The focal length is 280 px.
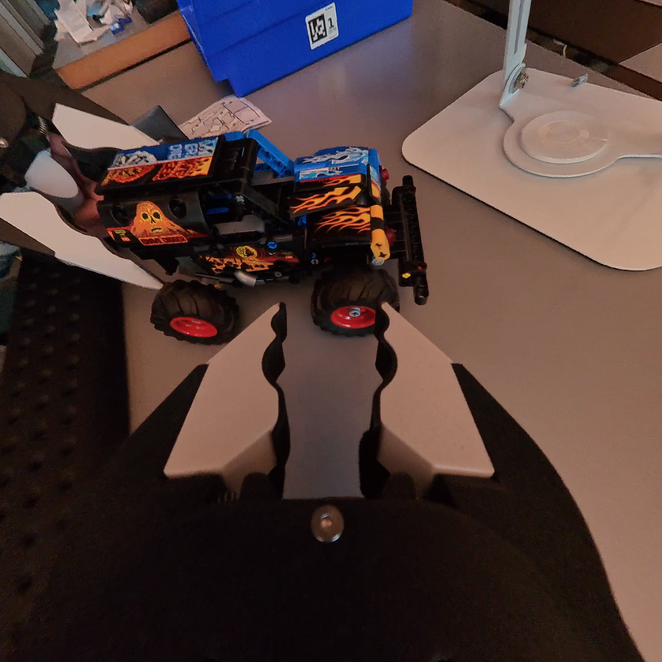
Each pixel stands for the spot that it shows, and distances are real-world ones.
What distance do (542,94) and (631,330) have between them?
0.788 ft

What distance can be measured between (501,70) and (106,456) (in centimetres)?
50.2

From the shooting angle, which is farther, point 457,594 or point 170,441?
point 170,441

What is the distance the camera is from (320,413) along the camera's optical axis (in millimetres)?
183

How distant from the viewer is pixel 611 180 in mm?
209

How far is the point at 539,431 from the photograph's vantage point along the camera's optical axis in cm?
15.5

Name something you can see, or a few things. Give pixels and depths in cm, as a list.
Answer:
- sticker sheet [226,116]: 36.3 cm
- truck [250,222]: 14.8 cm
- blue bin [286,32]: 34.3 cm

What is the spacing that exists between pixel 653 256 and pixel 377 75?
1.127 ft

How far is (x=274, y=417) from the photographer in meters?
0.073

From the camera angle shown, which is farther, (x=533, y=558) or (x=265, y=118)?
(x=265, y=118)

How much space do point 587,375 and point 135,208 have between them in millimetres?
264

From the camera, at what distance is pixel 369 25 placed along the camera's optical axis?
1.218ft

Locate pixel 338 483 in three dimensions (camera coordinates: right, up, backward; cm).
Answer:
(0.4, -9.0, -16.5)

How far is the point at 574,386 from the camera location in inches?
6.34

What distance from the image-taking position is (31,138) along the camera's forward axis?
0.573 ft

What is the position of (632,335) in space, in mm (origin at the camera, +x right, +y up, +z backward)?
(181, -3, -166)

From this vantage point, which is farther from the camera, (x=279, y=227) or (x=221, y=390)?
(x=279, y=227)

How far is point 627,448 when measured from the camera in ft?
0.475
